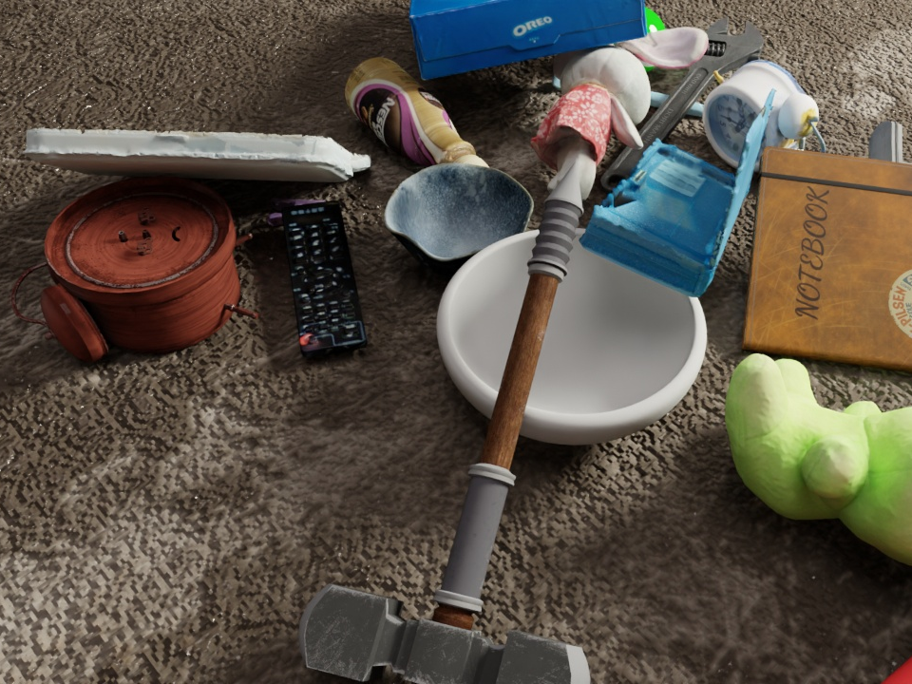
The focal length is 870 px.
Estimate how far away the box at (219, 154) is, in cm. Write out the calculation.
Opposite edges: (25, 149), (370, 160)
True span: about 26.2 cm
Span in pixels = sqrt((370 - 25)^2 + (160 - 149)^2) = 345 px
Depth = focal length * true span / span in pixels = 870 * 26.2 / 345 = 66.1 cm
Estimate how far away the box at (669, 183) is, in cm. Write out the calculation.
Opposite edges: (773, 91), (686, 294)
True span: about 16.0 cm
Span in pixels = sqrt((773 - 686)^2 + (294 - 91)^2) = 221 px
Depth = focal length * true span / span in pixels = 870 * 16.0 / 221 = 63.0 cm
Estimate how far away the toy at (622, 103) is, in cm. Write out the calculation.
Opposite edges: (668, 28), (555, 198)
True span: about 17.6 cm
Span in pixels = sqrt((668 - 555)^2 + (198 - 28)^2) = 204 px
Depth = focal length * true span / span in pixels = 870 * 17.6 / 204 = 75.1 cm
